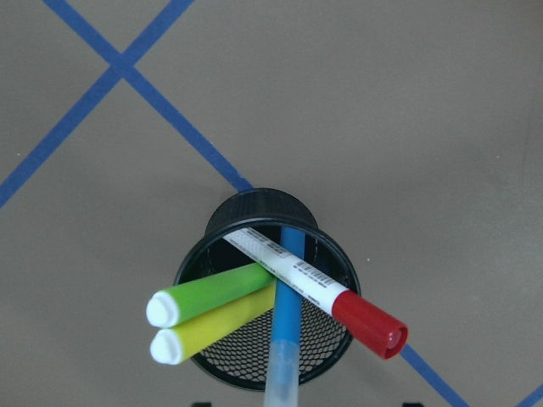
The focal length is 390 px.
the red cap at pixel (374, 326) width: 0.015 m
